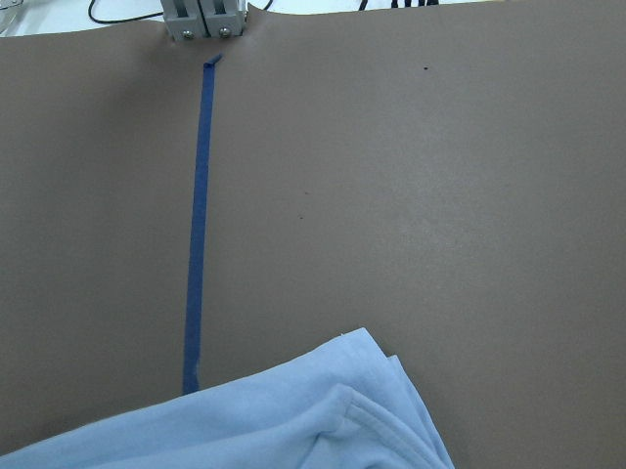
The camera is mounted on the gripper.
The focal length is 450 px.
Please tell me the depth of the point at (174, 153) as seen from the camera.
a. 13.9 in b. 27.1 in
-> a. 13.9 in
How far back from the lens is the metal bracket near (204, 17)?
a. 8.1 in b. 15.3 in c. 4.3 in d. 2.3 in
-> b. 15.3 in
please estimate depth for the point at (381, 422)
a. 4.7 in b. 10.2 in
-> b. 10.2 in
